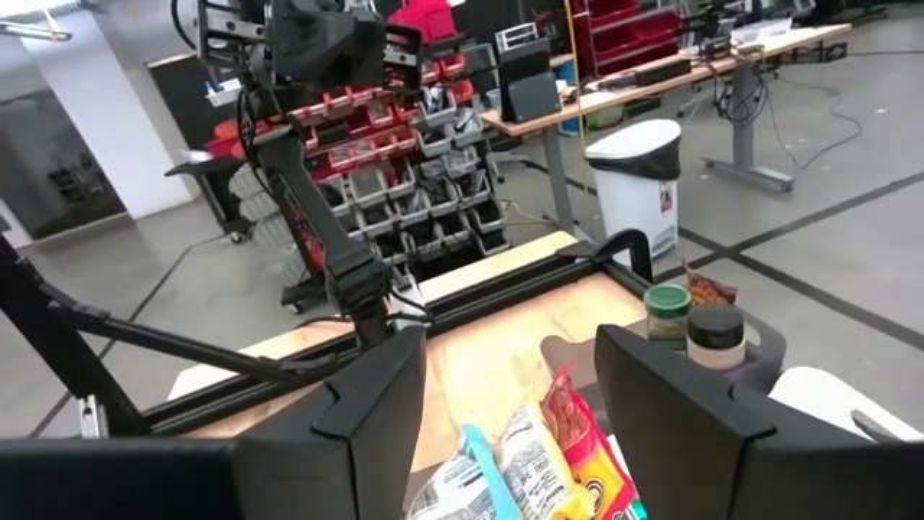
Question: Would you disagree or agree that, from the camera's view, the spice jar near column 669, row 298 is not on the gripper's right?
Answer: disagree

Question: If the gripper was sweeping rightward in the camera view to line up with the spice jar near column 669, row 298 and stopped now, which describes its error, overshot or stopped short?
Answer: stopped short

